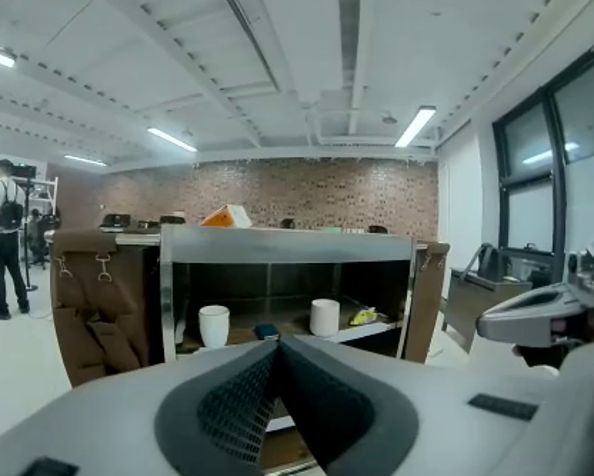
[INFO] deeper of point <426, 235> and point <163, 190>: Point <163, 190>.
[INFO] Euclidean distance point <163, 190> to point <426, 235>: 546 centimetres.
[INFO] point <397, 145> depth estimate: 322 centimetres.
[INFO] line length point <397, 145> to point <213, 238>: 365 centimetres.
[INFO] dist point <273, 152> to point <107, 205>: 456 centimetres.
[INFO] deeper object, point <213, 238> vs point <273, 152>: Point <273, 152>.
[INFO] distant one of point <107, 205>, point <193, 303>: Point <107, 205>.
